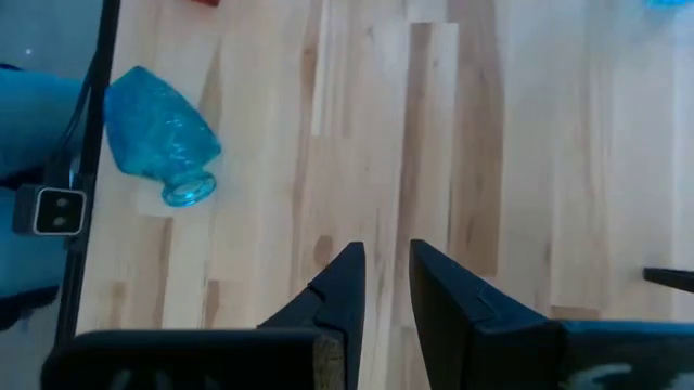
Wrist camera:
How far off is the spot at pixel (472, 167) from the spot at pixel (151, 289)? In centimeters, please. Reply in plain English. The distance of the spot at pixel (151, 289) from the spot at pixel (472, 167) is about 33.0 cm.
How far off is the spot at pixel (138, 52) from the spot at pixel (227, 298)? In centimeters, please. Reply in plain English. The distance of the spot at pixel (227, 298) from the spot at pixel (138, 52) is about 27.7 cm.
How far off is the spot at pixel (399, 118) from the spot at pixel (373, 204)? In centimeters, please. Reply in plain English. The distance of the spot at pixel (373, 204) from the spot at pixel (399, 118) is about 8.3 cm.
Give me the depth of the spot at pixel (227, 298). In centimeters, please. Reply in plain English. The spot at pixel (227, 298) lies at roughly 33.4 cm from the camera.
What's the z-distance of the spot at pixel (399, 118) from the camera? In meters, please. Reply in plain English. Looking through the camera, the spot at pixel (399, 118) is about 0.325 m away.
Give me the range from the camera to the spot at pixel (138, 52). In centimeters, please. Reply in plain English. The camera sees the spot at pixel (138, 52) at a depth of 37.2 cm.
